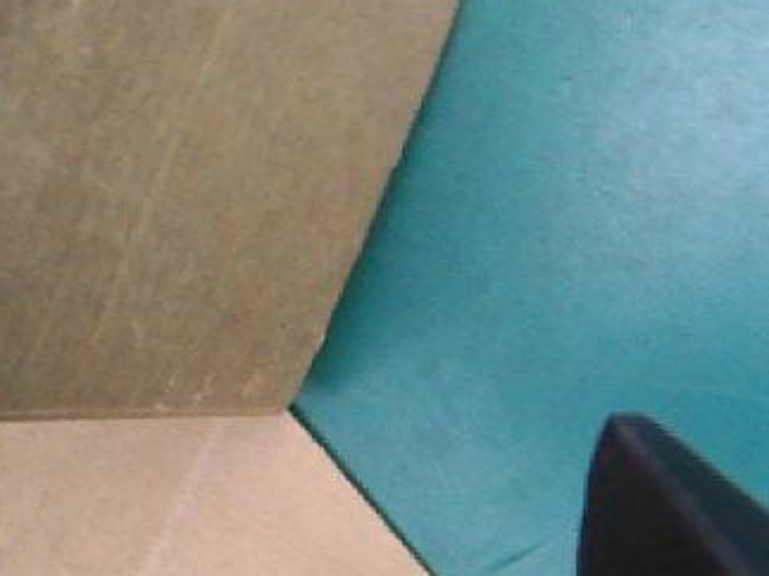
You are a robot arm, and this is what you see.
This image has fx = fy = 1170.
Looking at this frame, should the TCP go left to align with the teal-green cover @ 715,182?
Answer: no
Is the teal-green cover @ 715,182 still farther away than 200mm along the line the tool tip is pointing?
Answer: no
